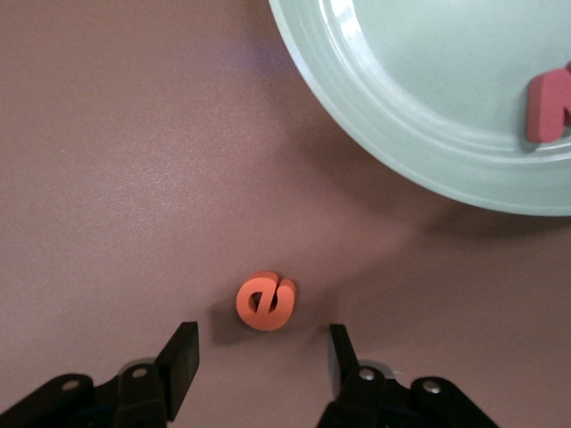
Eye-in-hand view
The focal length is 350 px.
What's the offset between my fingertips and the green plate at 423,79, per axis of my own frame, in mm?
62 mm right, 114 mm up, 21 mm back.
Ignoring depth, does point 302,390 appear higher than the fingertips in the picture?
No.
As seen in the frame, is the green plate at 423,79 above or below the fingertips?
Above.
